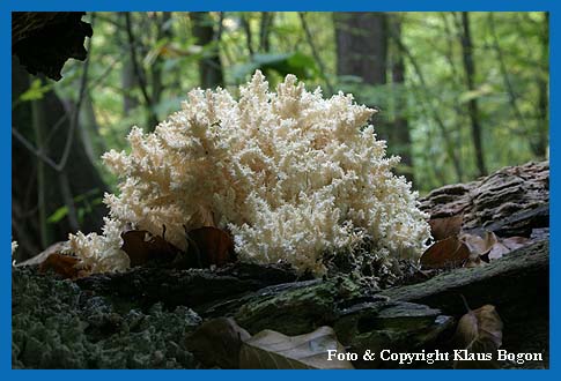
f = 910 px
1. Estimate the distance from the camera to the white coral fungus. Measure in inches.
About 24.7 inches
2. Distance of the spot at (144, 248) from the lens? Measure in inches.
About 24.6 inches
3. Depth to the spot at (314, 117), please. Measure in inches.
About 26.4 inches
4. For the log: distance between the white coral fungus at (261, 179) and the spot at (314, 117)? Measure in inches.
About 2.9 inches
